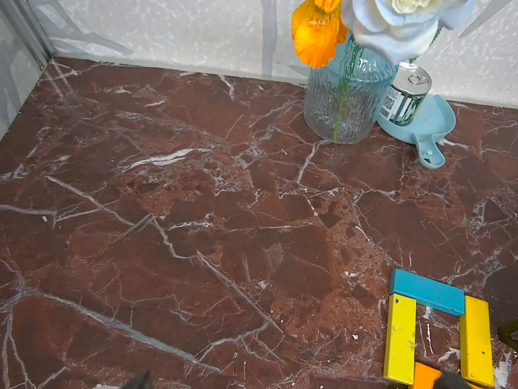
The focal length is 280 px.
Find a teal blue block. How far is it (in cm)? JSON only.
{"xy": [436, 295], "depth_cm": 34.9}
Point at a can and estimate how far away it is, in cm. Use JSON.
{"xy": [411, 84], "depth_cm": 45.2}
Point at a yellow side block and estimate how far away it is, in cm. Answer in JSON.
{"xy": [476, 330], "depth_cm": 33.6}
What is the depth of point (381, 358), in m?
0.32
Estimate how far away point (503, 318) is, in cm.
36.3
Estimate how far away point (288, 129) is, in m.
0.46
